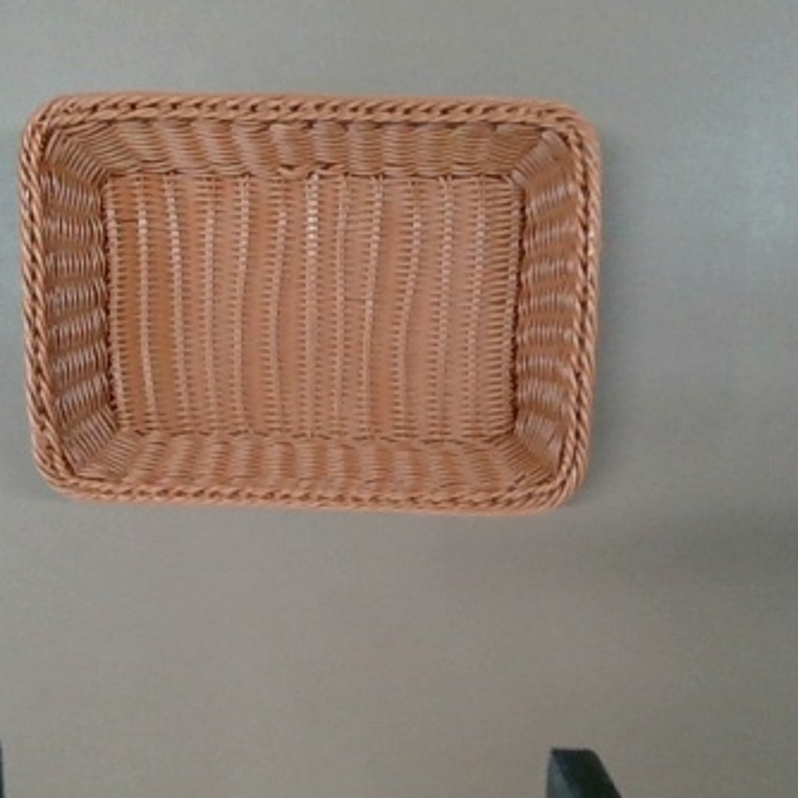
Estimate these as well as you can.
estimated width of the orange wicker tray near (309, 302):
242 millimetres
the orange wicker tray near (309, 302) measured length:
344 millimetres
